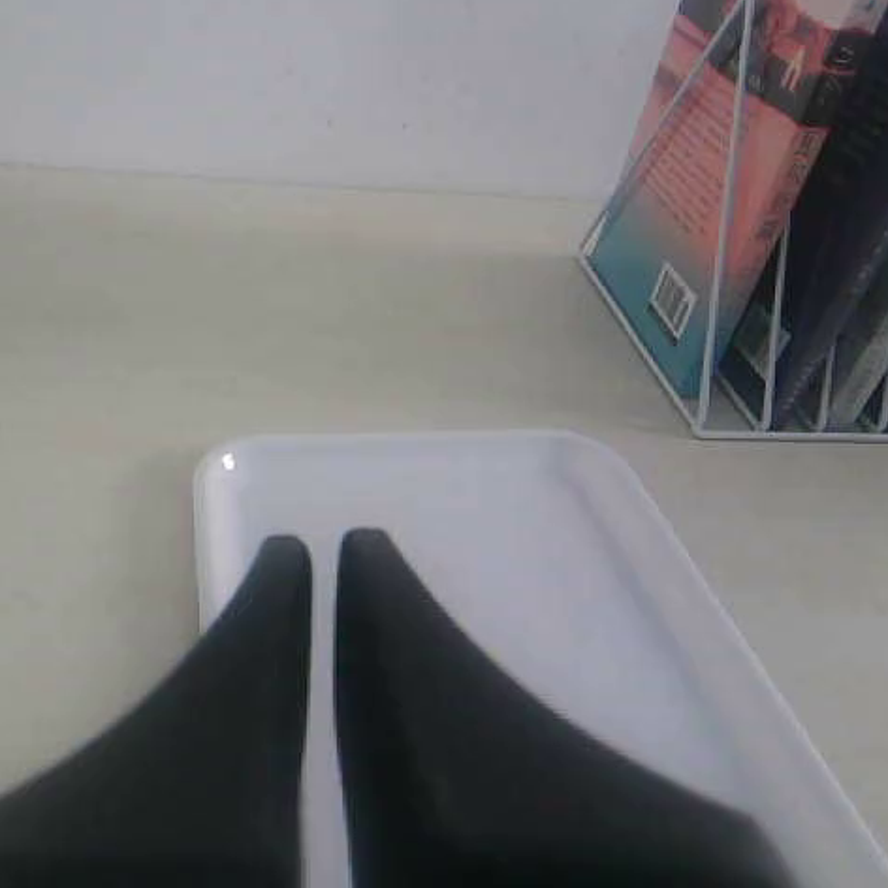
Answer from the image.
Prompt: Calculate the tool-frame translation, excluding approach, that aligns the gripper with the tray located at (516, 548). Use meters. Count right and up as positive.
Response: +0.077, -0.121

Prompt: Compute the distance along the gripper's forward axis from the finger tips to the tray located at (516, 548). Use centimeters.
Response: 23.3

